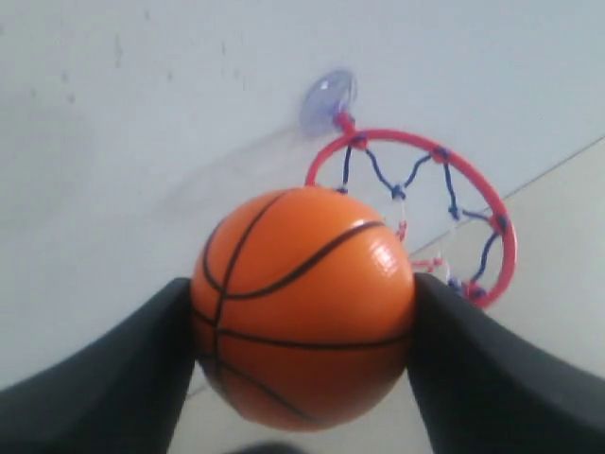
The image puts the orange ball seen at (x=302, y=305) at a depth of 0.10 metres.
The distance between the camera and the point at (x=383, y=96) comes out to 0.27 metres.
distance from the orange ball seen at (x=302, y=305) to the point at (x=383, y=96) is roughly 0.20 metres
